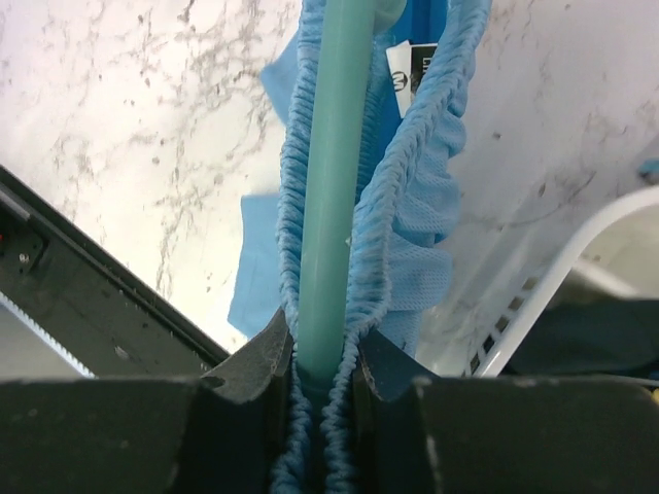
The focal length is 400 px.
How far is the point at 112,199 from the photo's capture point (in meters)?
0.532

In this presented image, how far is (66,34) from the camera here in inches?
21.64

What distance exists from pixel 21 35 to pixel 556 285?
736 mm

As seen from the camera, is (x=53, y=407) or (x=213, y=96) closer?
(x=53, y=407)

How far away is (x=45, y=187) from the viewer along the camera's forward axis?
0.557 m

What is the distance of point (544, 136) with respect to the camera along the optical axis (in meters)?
0.420

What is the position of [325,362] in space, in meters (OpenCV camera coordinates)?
(0.000, 0.026, 0.089)

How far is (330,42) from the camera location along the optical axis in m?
0.085

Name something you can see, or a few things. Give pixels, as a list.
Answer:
- shorts [422, 237]
- hanger [332, 154]

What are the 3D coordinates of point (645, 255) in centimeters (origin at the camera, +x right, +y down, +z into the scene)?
(27.1, 0.7, 34.0)

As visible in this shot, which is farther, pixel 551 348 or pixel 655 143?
pixel 655 143

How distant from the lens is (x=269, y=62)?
0.485 m

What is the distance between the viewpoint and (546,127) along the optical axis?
0.419 metres

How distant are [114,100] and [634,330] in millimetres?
621

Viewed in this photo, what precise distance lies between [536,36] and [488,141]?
0.393 ft

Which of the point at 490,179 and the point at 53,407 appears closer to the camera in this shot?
the point at 53,407

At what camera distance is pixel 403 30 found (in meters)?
0.171

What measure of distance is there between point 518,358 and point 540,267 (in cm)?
14.0
